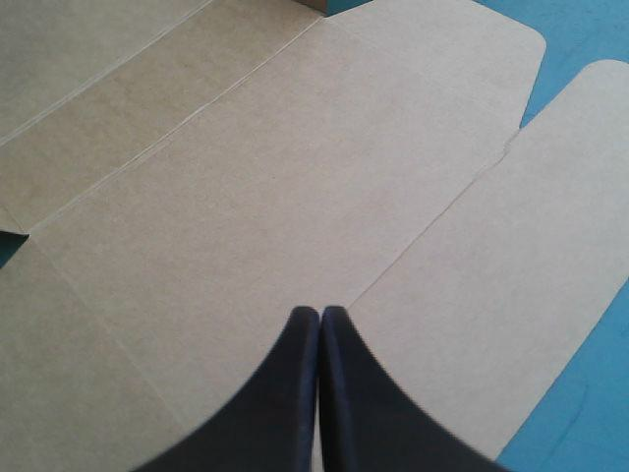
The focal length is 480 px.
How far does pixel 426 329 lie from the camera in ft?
0.854

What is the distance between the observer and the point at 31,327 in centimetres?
27.3

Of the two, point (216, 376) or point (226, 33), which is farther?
point (226, 33)

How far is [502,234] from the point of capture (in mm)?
290

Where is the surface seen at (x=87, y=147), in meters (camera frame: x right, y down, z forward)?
(-0.160, -0.046, 0.348)

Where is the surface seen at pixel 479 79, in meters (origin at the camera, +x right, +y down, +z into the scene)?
(0.124, -0.100, 0.366)

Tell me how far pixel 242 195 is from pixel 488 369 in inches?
6.98

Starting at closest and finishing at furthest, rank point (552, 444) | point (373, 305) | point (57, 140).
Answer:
point (552, 444), point (373, 305), point (57, 140)

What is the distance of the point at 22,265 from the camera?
11.65 inches

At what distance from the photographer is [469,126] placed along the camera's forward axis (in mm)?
340

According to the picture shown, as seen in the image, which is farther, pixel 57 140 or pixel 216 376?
pixel 57 140

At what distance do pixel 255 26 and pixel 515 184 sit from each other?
25.2 centimetres

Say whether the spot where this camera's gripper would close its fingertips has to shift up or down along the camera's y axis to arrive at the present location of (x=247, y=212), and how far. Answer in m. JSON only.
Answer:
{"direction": "up", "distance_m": 0.032}

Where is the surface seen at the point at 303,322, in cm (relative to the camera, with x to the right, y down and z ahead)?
(-0.2, 2.4, 10.7)

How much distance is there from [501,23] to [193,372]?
0.354 metres

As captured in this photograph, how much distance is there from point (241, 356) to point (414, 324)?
0.094m

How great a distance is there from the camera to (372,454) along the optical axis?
6.2 centimetres

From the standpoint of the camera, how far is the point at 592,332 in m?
0.255

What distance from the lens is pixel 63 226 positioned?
311 millimetres

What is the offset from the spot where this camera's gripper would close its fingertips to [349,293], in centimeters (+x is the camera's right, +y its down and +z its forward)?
(1.9, 1.3, 15.2)

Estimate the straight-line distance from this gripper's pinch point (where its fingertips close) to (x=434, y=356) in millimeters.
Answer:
150

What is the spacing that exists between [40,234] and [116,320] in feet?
0.277

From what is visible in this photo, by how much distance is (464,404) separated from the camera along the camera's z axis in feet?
0.783

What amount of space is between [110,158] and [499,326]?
0.272m

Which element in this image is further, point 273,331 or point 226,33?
point 226,33

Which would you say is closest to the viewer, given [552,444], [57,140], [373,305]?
[552,444]

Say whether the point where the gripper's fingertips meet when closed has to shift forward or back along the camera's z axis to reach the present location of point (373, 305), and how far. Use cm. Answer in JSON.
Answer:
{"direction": "forward", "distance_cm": 14.7}
